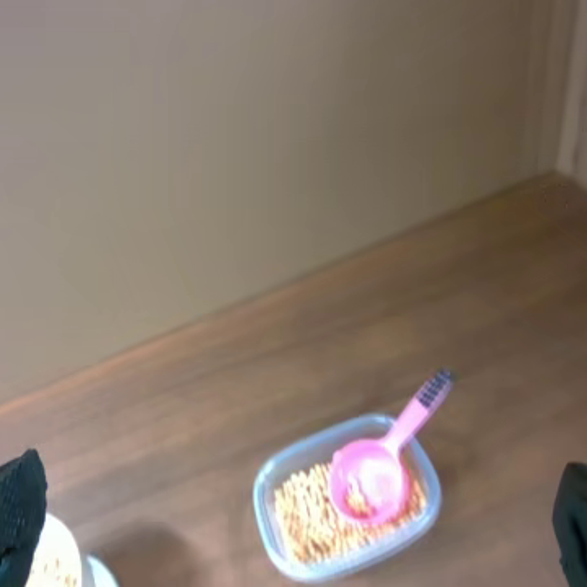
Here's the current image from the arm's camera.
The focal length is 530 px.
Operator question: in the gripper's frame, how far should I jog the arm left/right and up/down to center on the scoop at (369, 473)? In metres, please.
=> It's 0.063 metres to the right and 0.296 metres down.
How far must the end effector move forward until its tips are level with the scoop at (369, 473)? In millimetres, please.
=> Roughly 317 millimetres ahead of the tips.
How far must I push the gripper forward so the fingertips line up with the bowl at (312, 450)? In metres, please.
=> Approx. 0.327 metres.
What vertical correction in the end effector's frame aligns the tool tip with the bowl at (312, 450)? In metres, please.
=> The up/down move of the end effector in its own frame that lines it up with the bowl at (312, 450) is 0.277 metres down.
